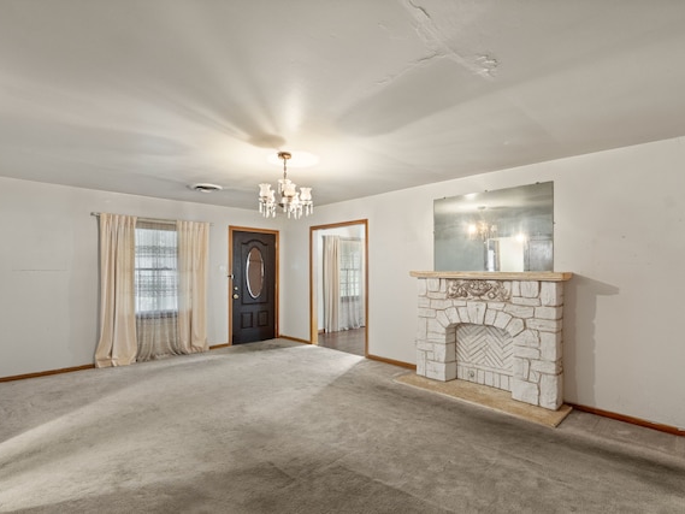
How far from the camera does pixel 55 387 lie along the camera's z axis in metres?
4.04

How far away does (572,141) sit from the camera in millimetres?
3213

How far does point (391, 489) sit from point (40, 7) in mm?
3005

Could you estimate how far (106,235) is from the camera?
491 centimetres

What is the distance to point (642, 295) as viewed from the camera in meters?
3.28

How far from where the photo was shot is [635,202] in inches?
131

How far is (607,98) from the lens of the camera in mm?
2390

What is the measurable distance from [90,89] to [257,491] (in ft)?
8.61

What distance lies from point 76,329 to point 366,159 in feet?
14.3

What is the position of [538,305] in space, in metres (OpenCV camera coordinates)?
(1.89, 0.47, 3.61)

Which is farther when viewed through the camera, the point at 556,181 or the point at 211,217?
the point at 211,217

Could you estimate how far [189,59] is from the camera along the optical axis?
6.11 ft

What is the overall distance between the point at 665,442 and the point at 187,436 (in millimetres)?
3759

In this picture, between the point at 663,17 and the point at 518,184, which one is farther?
the point at 518,184

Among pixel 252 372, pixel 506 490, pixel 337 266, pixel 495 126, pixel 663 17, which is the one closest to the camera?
pixel 663 17

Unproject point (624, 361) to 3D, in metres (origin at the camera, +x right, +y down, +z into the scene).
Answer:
(2.52, 0.94, 3.37)

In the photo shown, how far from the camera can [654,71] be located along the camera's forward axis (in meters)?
2.07

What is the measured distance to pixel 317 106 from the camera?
7.96ft

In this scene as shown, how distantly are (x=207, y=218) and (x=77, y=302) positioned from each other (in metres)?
2.20

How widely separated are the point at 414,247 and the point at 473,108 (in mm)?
2588

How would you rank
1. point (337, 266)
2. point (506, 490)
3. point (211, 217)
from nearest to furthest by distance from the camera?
point (506, 490), point (211, 217), point (337, 266)

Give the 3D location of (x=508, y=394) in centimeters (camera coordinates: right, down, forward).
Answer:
(173, 144, 390)
